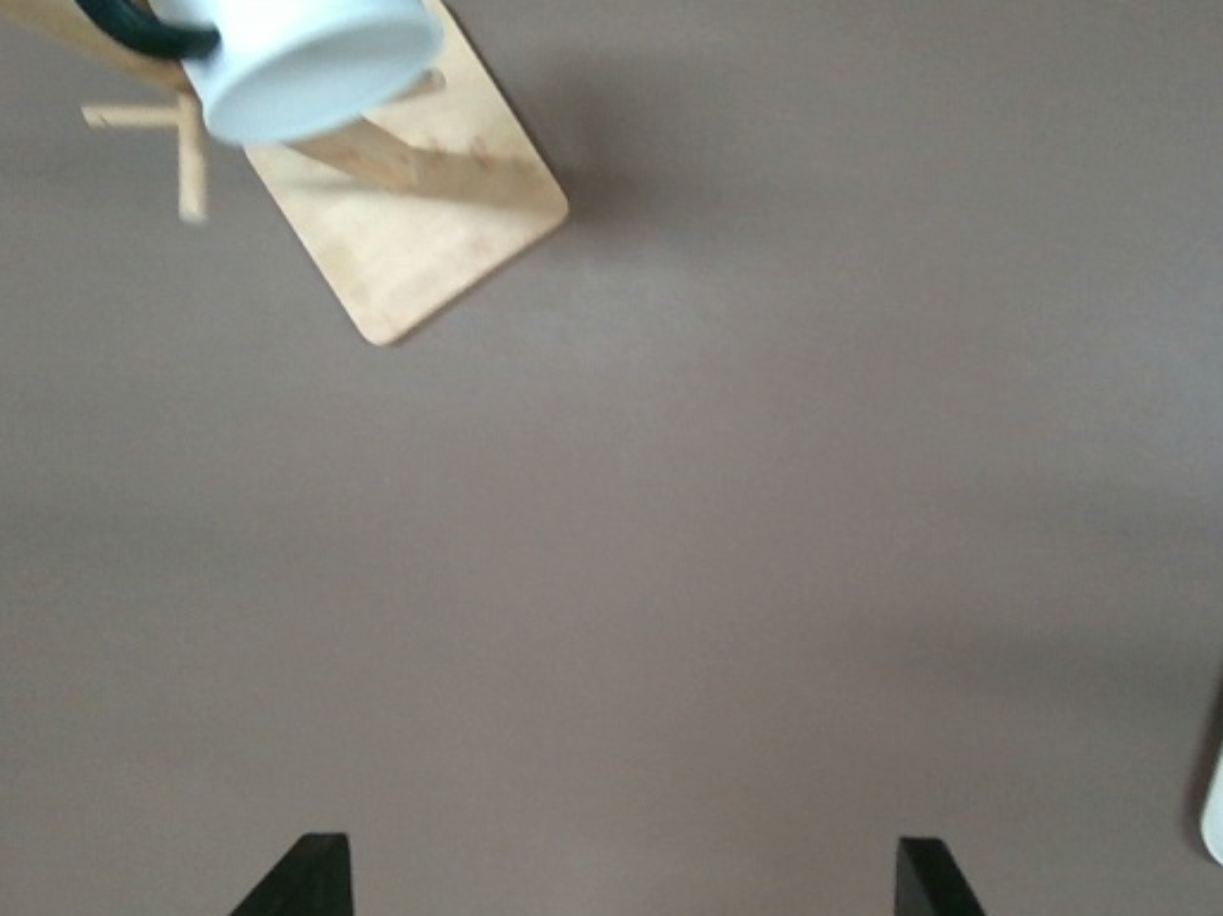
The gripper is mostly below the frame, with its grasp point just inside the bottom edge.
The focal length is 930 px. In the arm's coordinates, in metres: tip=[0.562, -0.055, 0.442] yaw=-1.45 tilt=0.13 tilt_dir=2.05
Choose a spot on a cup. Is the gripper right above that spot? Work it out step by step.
Cup: pixel (289, 44)
Going straight down, the gripper lands at: (753, 540)
Offset right in the image: about -0.137 m
Offset up in the image: about 0.208 m
Image right, in the arm's axes = (cos(yaw), sin(yaw)) = (cos(-1.45), sin(-1.45)) = (0.121, -0.993)
Image up, in the arm's axes = (-sin(yaw), cos(yaw)) = (0.993, 0.121)
Move = offset right * image right + offset up * image up = -0.137 * (0.121, -0.993) + 0.208 * (0.993, 0.121) = (0.190, 0.161) m
Goal = tip + move = (0.562, -0.055) + (0.190, 0.161) = (0.752, 0.106) m
Distance to move = sqrt(0.190^2 + 0.161^2) = 0.249 m
Lined up (within 0.02 m)? 0.249 >= 0.02, so no
